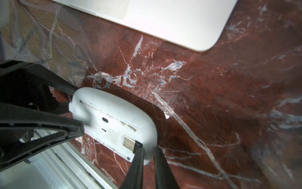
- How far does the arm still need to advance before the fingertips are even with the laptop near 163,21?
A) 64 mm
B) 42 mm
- B
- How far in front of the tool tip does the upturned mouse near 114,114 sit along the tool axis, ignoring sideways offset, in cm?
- 2.0 cm
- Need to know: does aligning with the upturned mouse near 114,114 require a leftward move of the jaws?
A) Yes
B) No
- A
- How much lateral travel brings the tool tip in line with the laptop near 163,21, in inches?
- right 0.4 in
